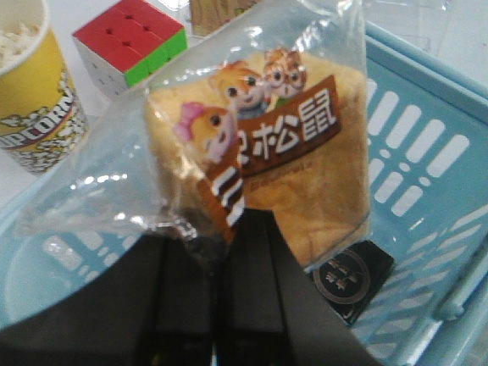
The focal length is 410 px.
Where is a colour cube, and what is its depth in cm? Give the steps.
Position in the image: (133, 39)
Endpoints: (88, 70), (166, 14)
Size in pixels = sqrt((166 - 88)**2 + (70 - 14)**2) = 96 px
Real size ~ 11.0 cm
Distance = focal length * real size / size in pixels = 410 * 11.0 / 96 = 47.0 cm
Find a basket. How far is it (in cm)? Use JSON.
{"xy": [429, 112], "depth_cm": 29.7}
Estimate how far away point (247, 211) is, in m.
0.110
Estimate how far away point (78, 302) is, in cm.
7.3
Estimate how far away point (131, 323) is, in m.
0.069
